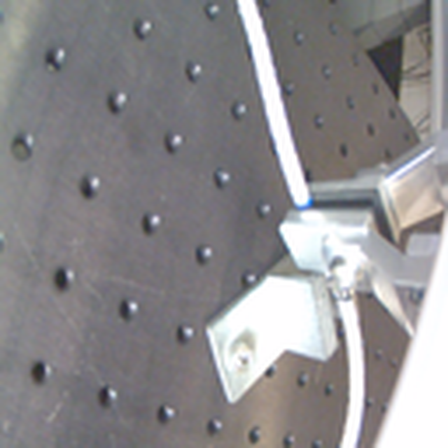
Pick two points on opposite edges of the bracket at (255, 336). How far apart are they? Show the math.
Actual span ≈ 4.7 cm
Endpoints: (215, 355), (326, 304)
Apparent span = sqrt((326 - 215)^2 + (355 - 304)^2) = 122 px
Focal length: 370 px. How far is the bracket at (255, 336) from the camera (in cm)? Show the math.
Distance = focal length * actual span / apparent span = 370 * 4.7 / 122 = 14.3 cm
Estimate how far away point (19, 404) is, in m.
0.100
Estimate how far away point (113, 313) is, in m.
0.120
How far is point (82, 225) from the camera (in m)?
0.114
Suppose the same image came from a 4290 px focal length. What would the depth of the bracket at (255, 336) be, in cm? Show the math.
Distance = focal length * actual span / apparent span = 4290 * 4.7 / 122 = 165.3 cm
